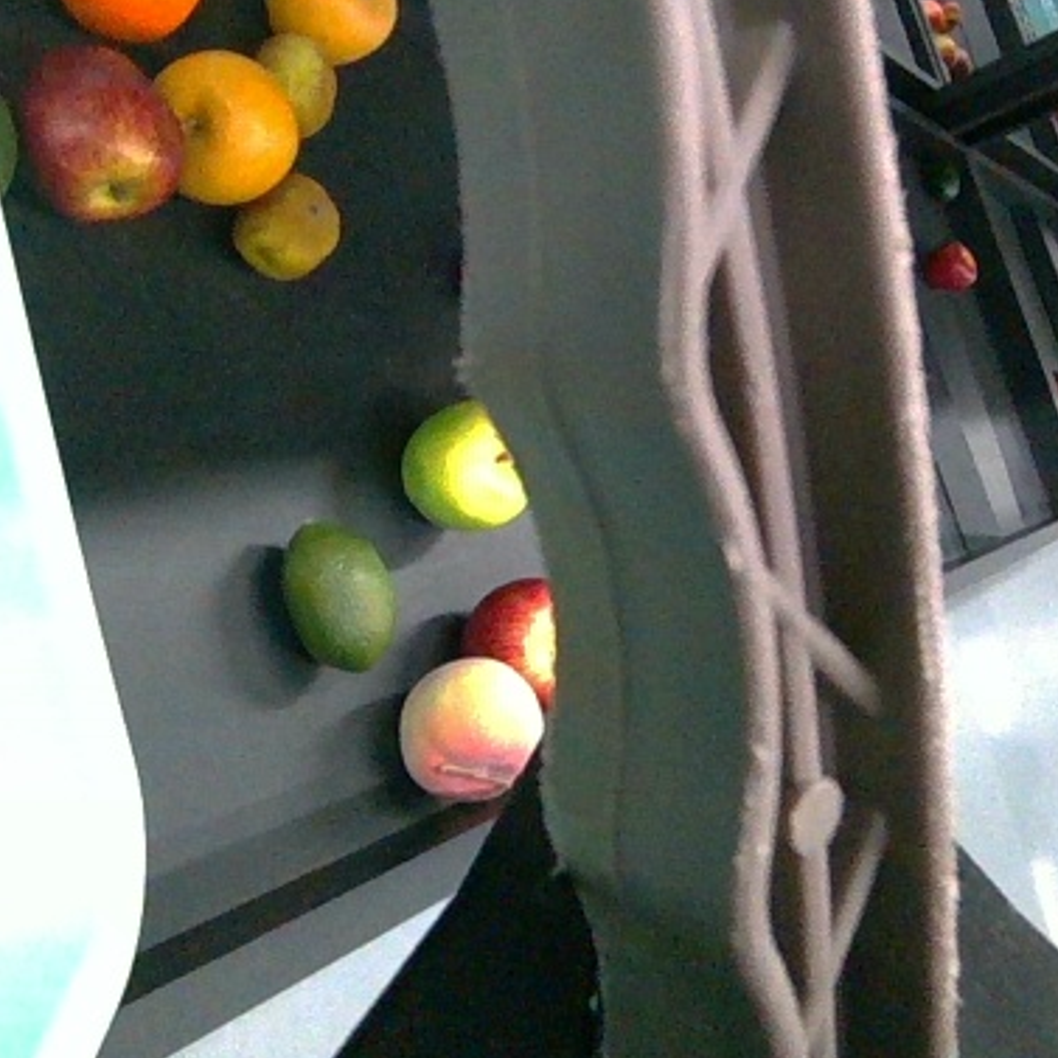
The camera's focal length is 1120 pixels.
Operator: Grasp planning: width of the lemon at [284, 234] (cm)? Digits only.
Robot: 6.0
